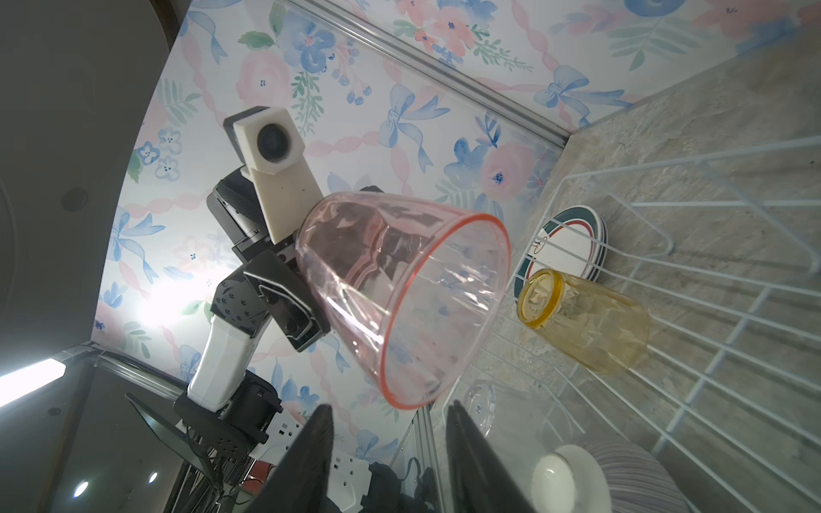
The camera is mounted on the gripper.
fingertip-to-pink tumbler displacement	right: 0.7 centimetres, up: 4.2 centimetres, forward: 2.4 centimetres
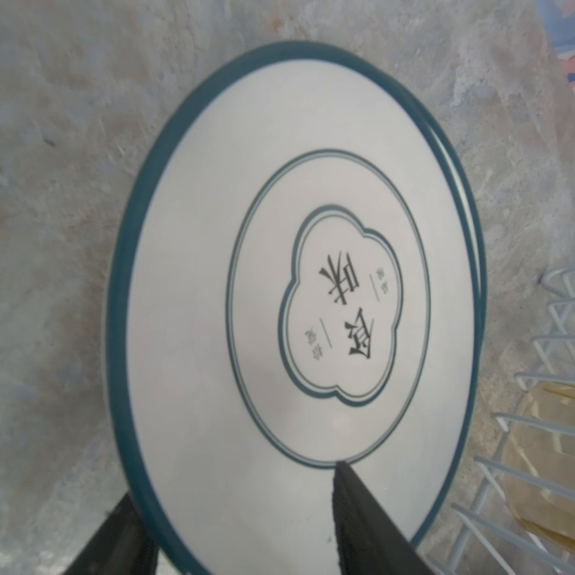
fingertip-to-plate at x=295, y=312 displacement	right: 2.0 centimetres, up: 2.6 centimetres, forward: 4.8 centimetres
